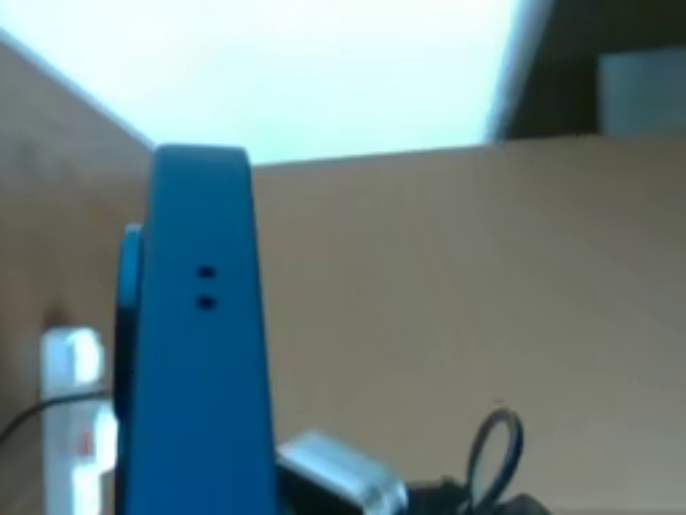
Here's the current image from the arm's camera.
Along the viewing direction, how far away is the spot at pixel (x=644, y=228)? About 99.0 cm
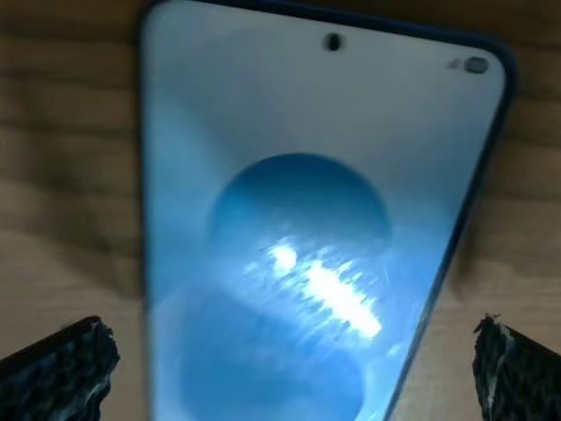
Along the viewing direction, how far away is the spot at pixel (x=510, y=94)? About 7.9 cm
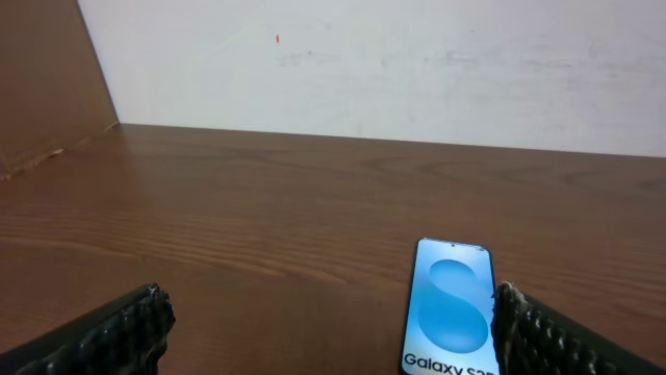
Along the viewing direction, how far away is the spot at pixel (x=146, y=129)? About 65.3 cm
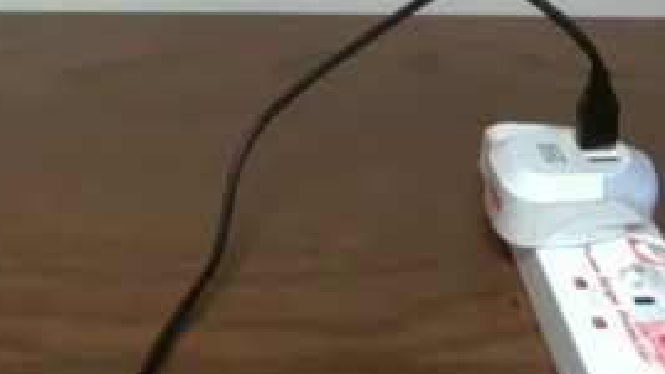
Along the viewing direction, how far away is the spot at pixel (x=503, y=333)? About 33.9 cm
